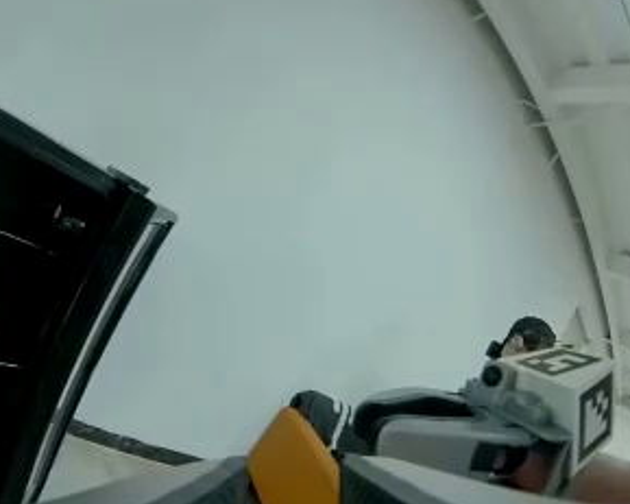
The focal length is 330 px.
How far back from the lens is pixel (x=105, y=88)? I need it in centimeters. 90.1 centimeters
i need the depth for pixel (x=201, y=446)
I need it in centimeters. 128.3 centimeters
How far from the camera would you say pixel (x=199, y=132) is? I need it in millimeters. 1060 millimeters
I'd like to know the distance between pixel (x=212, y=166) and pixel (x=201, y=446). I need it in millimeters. 1203 millimeters
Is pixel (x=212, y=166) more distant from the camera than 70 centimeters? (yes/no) yes
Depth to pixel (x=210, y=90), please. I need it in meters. 1.049 meters
